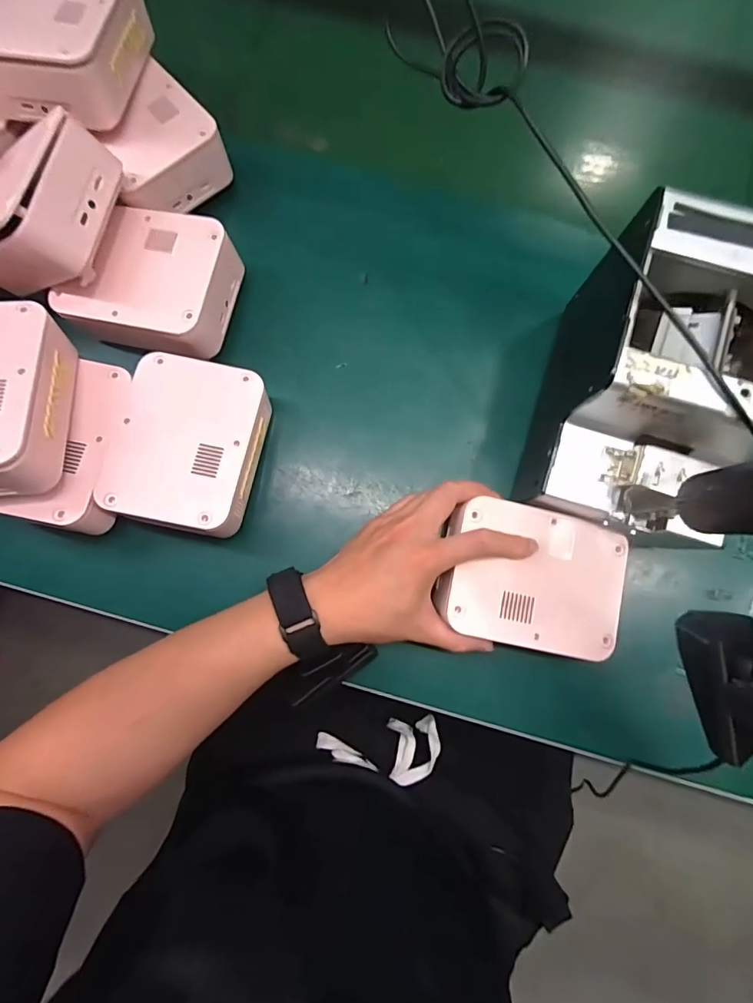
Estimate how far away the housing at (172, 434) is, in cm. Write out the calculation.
Edges: (208, 361), (163, 525)
True size ~ 13.4 cm
Apparent size = sqrt((208 - 163)**2 + (525 - 361)**2) = 170 px
Focal length ~ 470 px
Depth = focal length * true size / apparent size = 470 * 13.4 / 170 = 37.0 cm
